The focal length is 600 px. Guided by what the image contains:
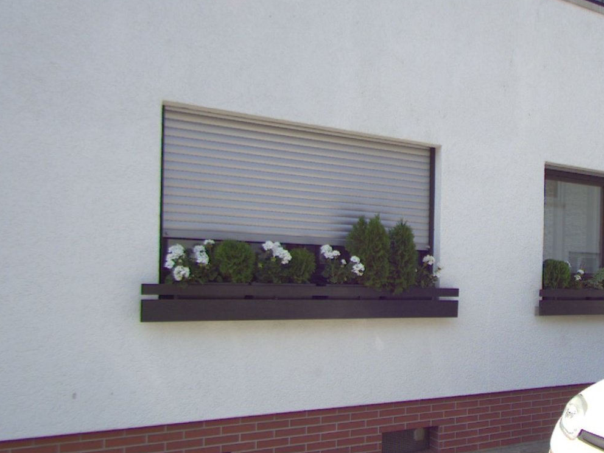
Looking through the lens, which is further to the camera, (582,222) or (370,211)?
(582,222)

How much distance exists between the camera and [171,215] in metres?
4.35

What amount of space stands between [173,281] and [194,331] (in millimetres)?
364

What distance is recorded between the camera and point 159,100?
4.36 m

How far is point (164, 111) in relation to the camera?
438 cm

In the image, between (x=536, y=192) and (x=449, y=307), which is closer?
(x=449, y=307)

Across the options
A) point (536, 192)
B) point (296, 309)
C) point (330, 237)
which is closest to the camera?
point (296, 309)

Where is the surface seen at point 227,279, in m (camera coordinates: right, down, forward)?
(-0.50, 0.35, 4.23)

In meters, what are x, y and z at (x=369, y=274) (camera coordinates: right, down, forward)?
(0.51, 0.36, 4.59)

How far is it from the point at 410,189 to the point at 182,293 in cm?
202

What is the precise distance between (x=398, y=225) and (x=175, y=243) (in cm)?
167

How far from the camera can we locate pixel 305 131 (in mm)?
4739

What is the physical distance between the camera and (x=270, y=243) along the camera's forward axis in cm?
466

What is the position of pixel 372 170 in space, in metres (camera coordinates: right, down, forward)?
(0.57, -0.43, 4.86)

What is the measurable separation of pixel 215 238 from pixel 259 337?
0.72 meters

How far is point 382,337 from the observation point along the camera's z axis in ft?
15.4

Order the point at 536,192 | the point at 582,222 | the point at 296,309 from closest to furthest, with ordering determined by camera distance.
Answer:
the point at 296,309
the point at 536,192
the point at 582,222

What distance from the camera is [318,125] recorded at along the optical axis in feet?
15.4

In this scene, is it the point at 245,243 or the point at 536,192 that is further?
the point at 536,192

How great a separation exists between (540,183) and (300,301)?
10.2ft

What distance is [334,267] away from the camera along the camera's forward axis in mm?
4530

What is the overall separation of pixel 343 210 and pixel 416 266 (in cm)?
75

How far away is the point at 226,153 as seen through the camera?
4.47 m
